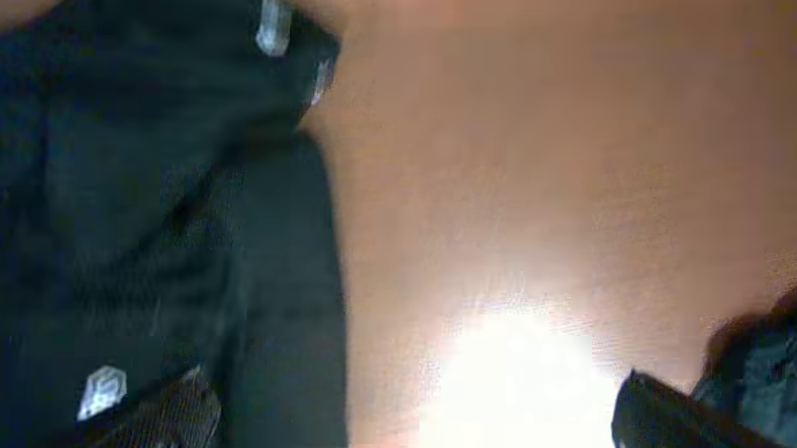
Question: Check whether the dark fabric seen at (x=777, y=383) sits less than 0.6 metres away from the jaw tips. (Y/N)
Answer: Y

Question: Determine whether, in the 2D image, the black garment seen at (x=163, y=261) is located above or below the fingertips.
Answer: above

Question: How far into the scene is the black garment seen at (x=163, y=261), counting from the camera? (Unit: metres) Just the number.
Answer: 0.261

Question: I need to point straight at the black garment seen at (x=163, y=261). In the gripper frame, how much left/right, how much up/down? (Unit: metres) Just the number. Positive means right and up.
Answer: [-0.152, -0.053]

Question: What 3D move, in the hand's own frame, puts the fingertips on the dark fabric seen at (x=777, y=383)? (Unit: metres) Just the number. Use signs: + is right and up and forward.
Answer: [0.270, -0.167, 0.178]

